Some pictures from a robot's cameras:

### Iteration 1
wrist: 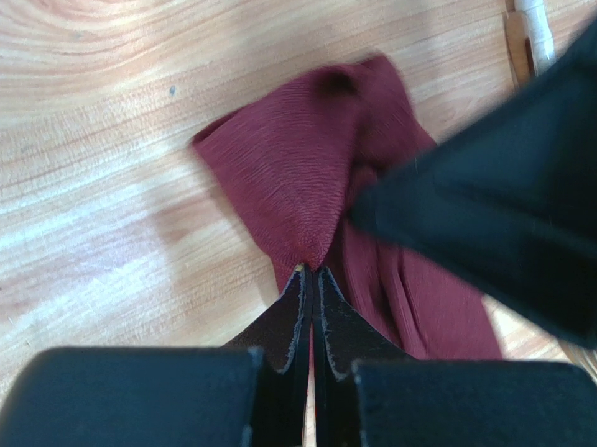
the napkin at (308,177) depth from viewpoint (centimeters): 13.6
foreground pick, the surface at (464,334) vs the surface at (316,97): surface at (316,97)

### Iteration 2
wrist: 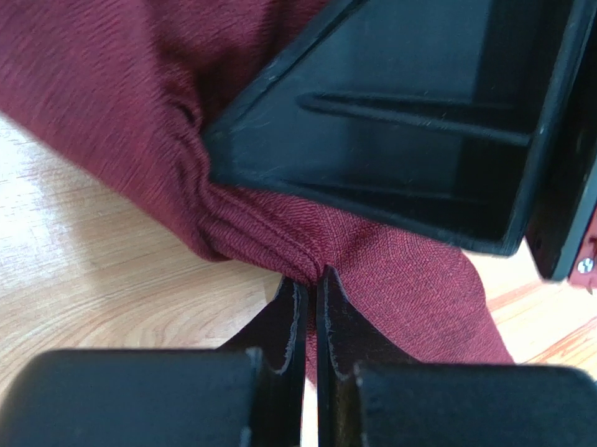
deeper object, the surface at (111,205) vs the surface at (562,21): surface at (111,205)

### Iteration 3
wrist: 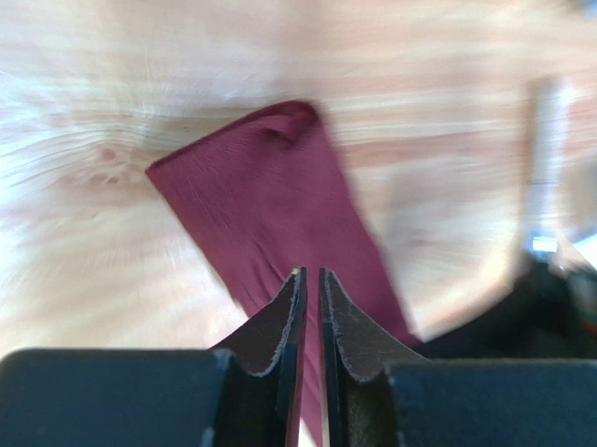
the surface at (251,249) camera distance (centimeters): 21.4
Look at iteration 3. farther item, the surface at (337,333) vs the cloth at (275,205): cloth at (275,205)
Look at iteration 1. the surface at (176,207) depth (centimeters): 15.9

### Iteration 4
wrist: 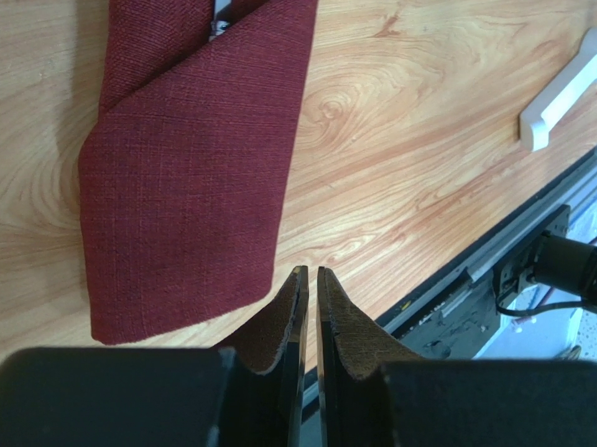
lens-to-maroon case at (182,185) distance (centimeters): 15.7
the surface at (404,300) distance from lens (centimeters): 33.4
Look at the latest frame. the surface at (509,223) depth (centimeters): 44.0
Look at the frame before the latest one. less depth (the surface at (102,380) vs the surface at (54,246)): surface at (102,380)
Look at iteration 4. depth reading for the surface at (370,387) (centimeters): 3.9
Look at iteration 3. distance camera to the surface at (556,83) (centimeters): 27.7
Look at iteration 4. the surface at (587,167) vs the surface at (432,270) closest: surface at (432,270)
